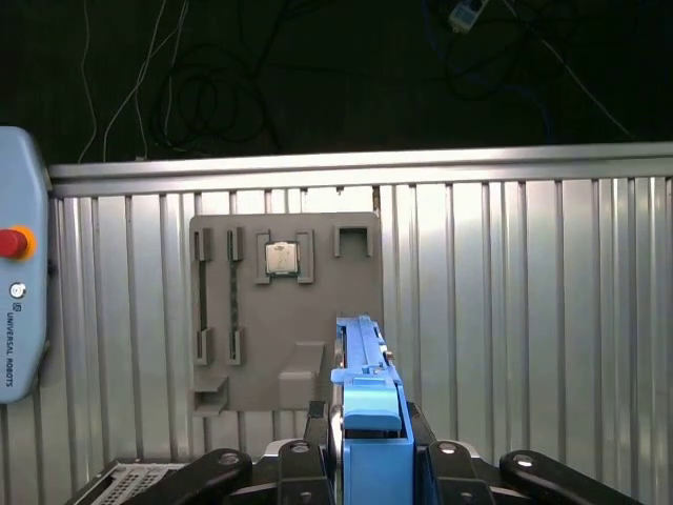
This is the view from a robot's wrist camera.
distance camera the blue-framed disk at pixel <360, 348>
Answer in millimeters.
Close to 191 millimetres.
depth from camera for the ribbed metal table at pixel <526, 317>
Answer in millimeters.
Estimated at 458 millimetres.
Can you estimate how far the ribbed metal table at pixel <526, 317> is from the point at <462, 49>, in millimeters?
roughly 1089 millimetres
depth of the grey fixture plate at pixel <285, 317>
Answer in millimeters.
Close to 458 millimetres.
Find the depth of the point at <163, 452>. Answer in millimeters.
Around 474 millimetres.
